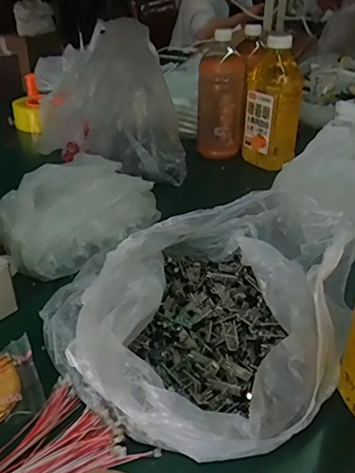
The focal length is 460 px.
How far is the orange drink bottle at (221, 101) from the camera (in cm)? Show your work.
Opposite edges: (223, 28), (219, 159)
Physical size ≈ 23.8 cm
Apparent size = √((223 - 219)² + (159 - 28)²) = 131 px
Distance = focal length · physical size / apparent size = 460 · 23.8 / 131 = 83.6 cm
